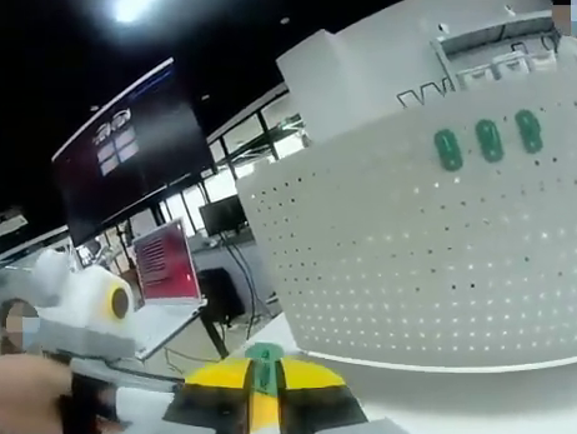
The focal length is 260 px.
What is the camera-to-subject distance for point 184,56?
7.293ft

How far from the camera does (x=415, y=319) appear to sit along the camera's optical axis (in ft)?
1.06

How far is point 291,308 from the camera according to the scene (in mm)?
480

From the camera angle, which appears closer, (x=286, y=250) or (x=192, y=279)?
(x=286, y=250)

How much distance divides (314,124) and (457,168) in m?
2.76

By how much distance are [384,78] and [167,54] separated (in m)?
2.16

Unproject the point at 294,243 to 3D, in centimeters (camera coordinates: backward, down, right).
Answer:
(-42.3, 4.2, 0.9)

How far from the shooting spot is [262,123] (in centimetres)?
403.4

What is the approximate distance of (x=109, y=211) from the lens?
0.65m

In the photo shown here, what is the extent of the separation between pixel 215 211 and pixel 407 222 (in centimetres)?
268.6

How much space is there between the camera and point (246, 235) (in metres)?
2.56

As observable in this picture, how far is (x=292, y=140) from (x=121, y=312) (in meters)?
3.91

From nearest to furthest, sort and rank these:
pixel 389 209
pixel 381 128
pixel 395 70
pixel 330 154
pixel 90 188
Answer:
pixel 381 128, pixel 389 209, pixel 330 154, pixel 90 188, pixel 395 70

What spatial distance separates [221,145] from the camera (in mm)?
4744

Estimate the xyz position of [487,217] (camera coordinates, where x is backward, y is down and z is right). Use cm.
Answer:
(-23.4, -0.4, 22.4)

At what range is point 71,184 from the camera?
65.3 cm

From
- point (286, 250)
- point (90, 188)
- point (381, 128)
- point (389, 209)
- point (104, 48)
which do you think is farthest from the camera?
point (104, 48)

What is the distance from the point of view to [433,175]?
0.863ft

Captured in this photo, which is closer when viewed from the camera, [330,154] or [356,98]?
[330,154]

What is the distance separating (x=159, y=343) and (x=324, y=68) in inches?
113.38

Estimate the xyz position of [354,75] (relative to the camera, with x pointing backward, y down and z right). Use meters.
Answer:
(-2.442, -1.485, 0.716)

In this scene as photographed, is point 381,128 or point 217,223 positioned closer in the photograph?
point 381,128

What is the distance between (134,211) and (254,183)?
1.428ft
